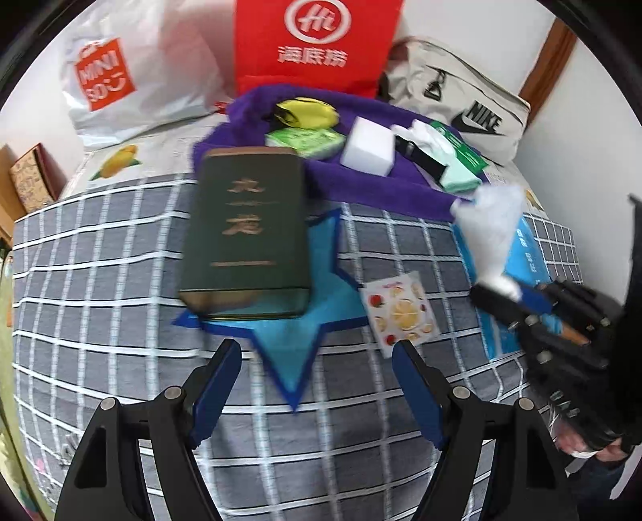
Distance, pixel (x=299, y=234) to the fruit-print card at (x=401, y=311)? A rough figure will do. approx. 11 cm
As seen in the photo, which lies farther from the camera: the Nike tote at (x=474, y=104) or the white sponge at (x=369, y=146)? the Nike tote
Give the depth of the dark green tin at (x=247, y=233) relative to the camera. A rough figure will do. approx. 13 cm
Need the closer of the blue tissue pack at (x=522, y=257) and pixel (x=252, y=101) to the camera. the blue tissue pack at (x=522, y=257)
